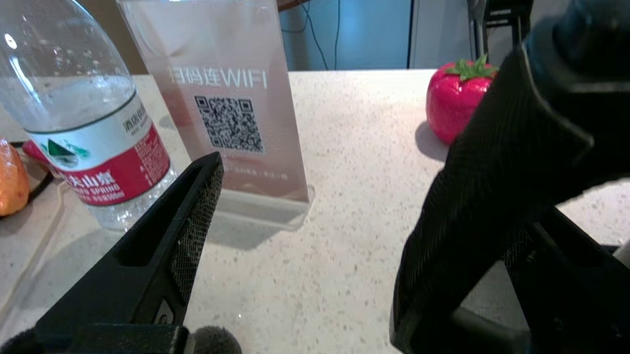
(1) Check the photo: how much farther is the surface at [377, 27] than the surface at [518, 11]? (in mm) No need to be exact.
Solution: 398 millimetres
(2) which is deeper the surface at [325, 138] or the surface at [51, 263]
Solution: the surface at [325, 138]
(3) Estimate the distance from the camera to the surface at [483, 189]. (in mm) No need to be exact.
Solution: 62 millimetres
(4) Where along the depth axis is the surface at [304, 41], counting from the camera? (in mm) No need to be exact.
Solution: 1592 millimetres
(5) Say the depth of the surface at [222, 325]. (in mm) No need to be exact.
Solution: 212 millimetres
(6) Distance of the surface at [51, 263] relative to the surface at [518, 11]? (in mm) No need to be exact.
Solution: 1363 millimetres
